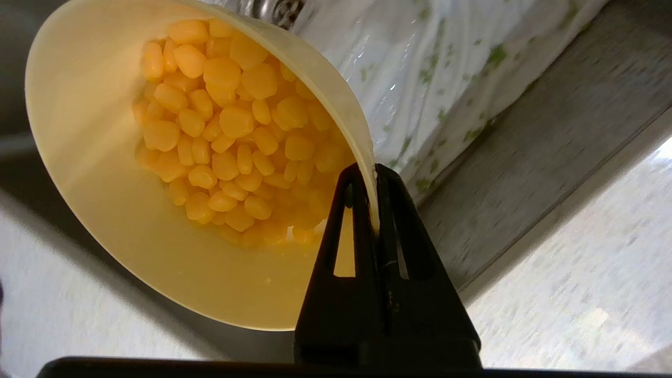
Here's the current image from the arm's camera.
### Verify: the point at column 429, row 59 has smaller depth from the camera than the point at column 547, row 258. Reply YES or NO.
NO.

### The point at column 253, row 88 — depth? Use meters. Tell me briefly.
0.148 metres.

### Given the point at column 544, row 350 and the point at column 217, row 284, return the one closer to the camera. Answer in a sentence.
The point at column 217, row 284 sits closer.

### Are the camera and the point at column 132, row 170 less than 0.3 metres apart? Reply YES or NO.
YES.

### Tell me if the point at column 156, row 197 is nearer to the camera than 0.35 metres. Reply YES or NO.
YES.

